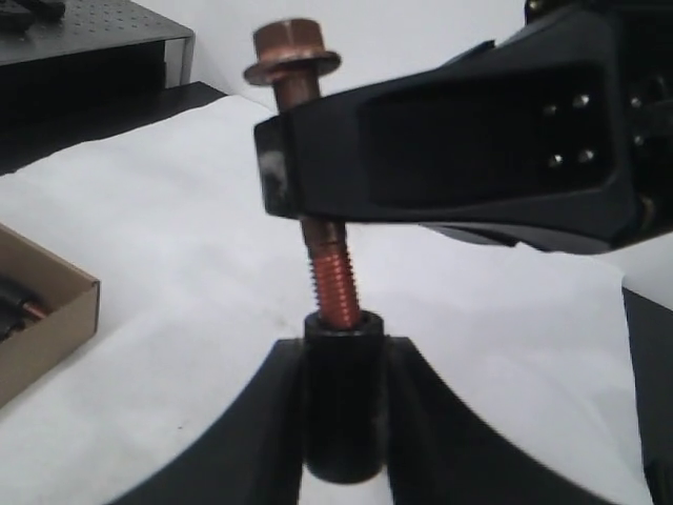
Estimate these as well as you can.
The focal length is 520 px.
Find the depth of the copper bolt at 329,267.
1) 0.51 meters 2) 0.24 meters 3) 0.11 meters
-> 3
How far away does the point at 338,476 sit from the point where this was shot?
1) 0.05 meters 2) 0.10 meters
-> 2
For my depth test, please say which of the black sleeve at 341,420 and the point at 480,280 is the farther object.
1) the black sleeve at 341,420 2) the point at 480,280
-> 2
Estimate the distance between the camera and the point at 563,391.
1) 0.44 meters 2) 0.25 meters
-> 1
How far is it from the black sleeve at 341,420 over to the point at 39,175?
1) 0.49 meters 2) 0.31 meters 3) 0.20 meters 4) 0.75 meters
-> 1
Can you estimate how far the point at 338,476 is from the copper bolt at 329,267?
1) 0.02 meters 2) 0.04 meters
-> 2
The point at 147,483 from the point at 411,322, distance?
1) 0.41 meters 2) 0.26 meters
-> 1
